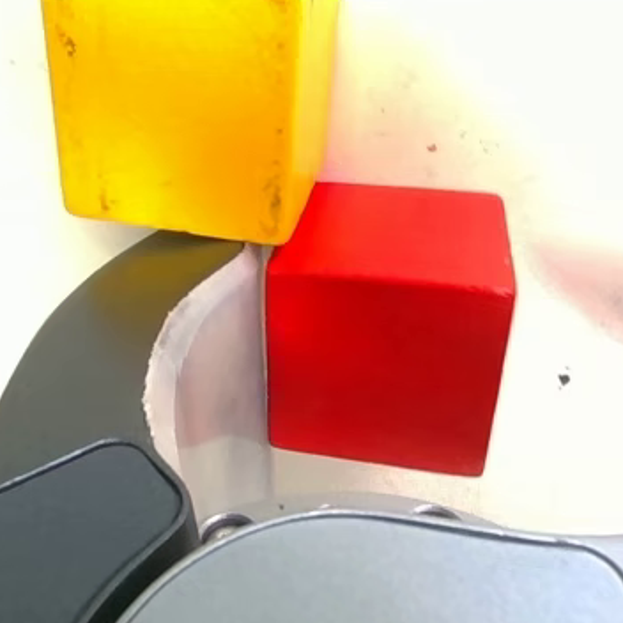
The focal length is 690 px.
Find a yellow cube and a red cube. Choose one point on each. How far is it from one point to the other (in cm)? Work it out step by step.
Yellow cube: pixel (192, 59), depth ≈ 10.2 cm
Red cube: pixel (392, 284), depth ≈ 10.7 cm
Difference in the image plane ≈ 4.5 cm
Depth difference = 10.7 - 10.2 = 0.5 cm
Distance = √(difference in the image plane² + depth difference²) = √(4.5² + 0.5²) = 4.5 cm
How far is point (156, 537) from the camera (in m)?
0.065
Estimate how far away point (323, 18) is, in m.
0.112
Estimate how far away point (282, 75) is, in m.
0.100
